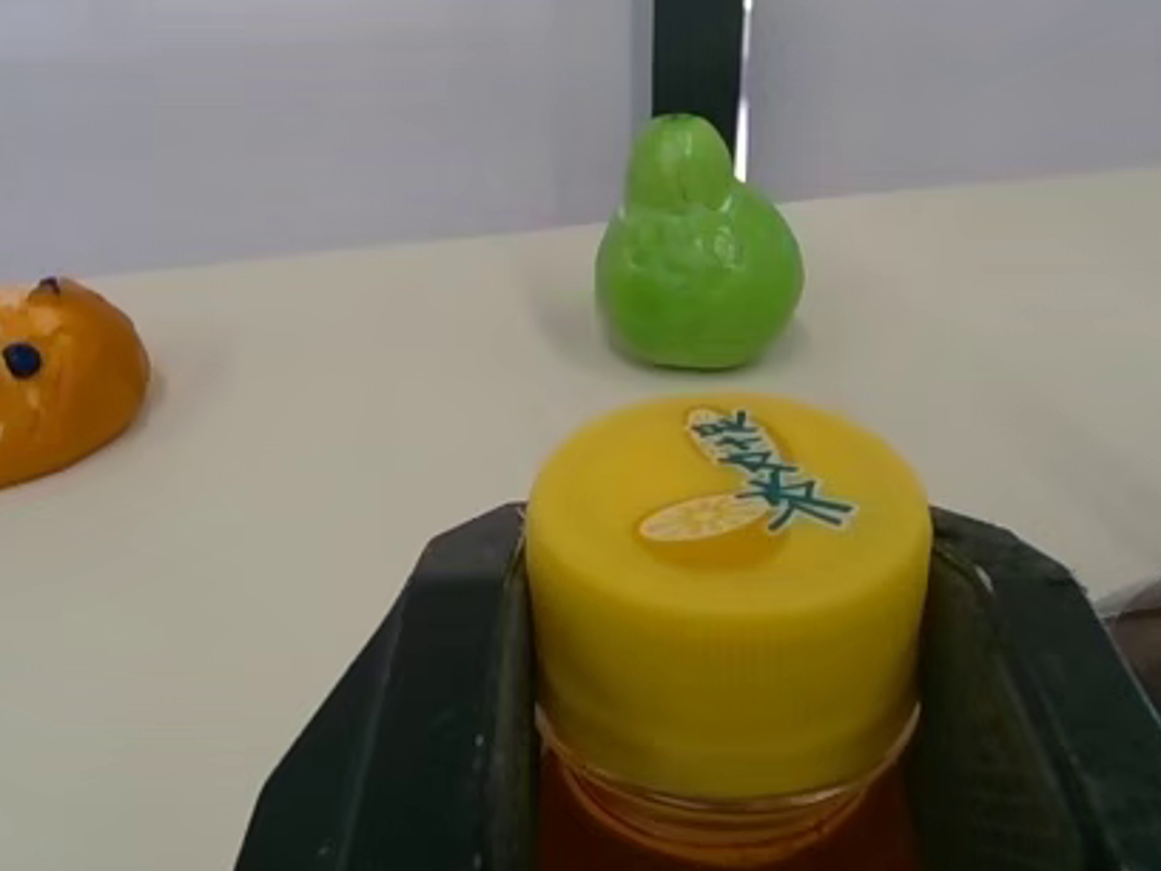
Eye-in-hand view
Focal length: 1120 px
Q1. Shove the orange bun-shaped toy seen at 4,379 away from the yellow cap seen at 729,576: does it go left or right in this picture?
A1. left

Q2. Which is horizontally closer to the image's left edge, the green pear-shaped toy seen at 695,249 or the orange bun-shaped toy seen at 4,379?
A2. the orange bun-shaped toy

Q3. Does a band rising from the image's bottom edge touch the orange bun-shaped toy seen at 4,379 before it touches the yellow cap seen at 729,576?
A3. no

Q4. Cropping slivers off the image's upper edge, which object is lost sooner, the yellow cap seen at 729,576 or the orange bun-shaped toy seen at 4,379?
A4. the orange bun-shaped toy

